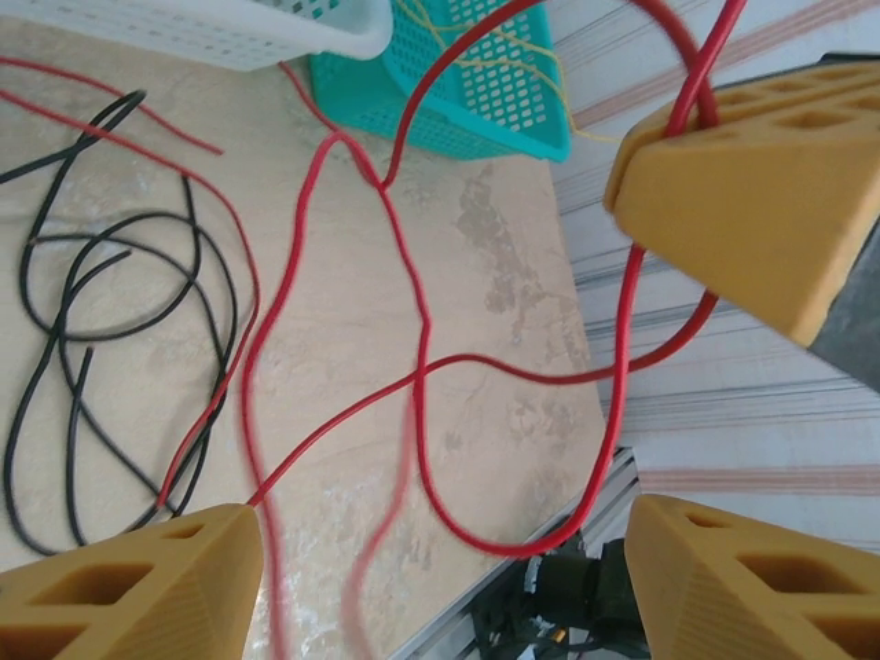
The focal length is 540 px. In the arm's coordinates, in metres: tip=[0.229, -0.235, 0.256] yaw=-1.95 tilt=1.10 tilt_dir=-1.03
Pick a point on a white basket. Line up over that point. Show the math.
White basket: pixel (202, 40)
Going straight down, the gripper lands at: (28, 511)
Gap right in the image ≈ 0.014 m
Gap up in the image ≈ 0.249 m
Image right, in the arm's axes = (cos(yaw), sin(yaw)) = (cos(-1.95), sin(-1.95)) = (-0.370, -0.929)
Image up, in the arm's axes = (-sin(yaw), cos(yaw)) = (0.929, -0.370)
Move = gap right * image right + gap up * image up = 0.014 * (-0.370, -0.929) + 0.249 * (0.929, -0.370) = (0.226, -0.105) m
Target = tip + move = (0.229, -0.235) + (0.226, -0.105) = (0.455, -0.340) m
Length of the move = sqrt(0.226^2 + (-0.105)^2) = 0.249 m
Already lined up (within 0.02 m)? 0.249 >= 0.02, so no
